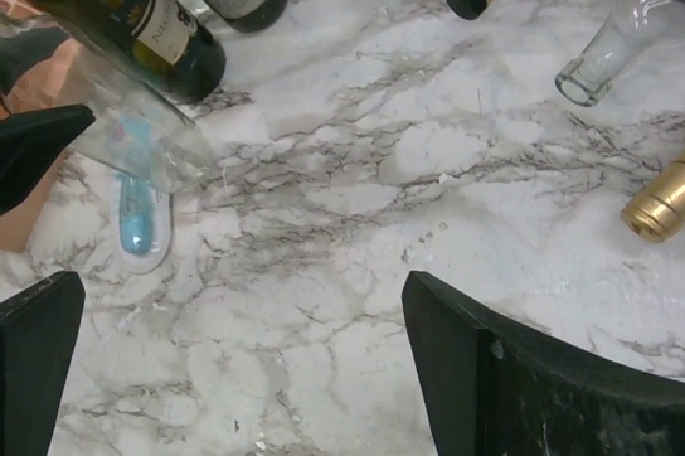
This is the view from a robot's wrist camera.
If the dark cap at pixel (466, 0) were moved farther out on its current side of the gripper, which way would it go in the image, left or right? Right.
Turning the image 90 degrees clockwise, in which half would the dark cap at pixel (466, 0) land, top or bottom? Bottom.
